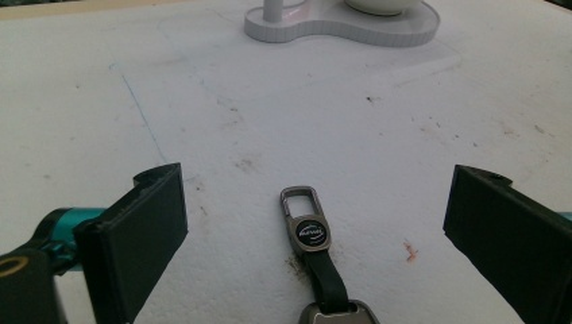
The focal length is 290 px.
Prompt: Estimate the camera's range to the key fob seen at (310, 236). Measure in cm. Tell me briefly.
Response: Maybe 15 cm.

Prompt: Give the depth of the point at (348, 301) relative to the camera. Measure in cm. Tell me briefly.
Response: Depth: 12 cm.

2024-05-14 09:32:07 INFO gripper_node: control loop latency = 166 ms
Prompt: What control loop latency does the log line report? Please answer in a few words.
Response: 166 ms

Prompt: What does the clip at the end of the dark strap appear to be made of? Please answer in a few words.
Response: Grey metal

Prompt: I'd like the distance from the camera to the point at (78, 168). Measure in cm. Tell me briefly.
Response: Roughly 17 cm from the viewpoint.

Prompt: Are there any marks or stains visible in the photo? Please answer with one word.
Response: Yes

Prompt: what depth is the point at (336, 49) at
Measure in cm. Answer in a sentence.
Response: It's about 31 cm away.

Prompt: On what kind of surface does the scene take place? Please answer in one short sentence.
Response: The scene takes place on a flat white surface with scattered smudges.

